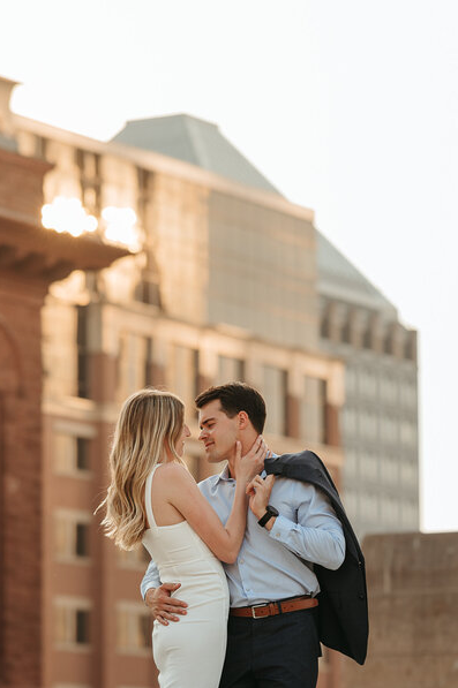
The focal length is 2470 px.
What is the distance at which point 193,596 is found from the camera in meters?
7.80

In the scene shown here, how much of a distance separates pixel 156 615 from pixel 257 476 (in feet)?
1.80

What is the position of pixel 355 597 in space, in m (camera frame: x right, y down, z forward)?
(0.40, 0.81, 7.89)

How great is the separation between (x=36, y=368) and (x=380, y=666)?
25.8m

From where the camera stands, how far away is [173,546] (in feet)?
25.7

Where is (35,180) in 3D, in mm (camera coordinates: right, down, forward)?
(-3891, -3289, 49565)

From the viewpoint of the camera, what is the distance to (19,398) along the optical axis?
164 ft

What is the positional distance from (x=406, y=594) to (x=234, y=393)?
17.3 metres

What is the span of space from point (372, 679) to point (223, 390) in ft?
57.8

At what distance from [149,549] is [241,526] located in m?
0.30

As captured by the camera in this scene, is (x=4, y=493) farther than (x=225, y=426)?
Yes

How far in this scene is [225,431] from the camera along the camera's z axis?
26.0 feet

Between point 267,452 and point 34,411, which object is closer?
point 267,452

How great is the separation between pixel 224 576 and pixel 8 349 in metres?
41.8

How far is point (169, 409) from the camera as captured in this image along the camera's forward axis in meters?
7.92

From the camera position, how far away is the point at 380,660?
2516 centimetres

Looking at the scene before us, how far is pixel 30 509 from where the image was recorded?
50145mm

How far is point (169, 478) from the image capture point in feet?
25.7

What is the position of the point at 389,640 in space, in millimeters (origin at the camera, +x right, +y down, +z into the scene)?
(1618, 2993, 25036)

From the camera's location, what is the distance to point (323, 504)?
7.84 m
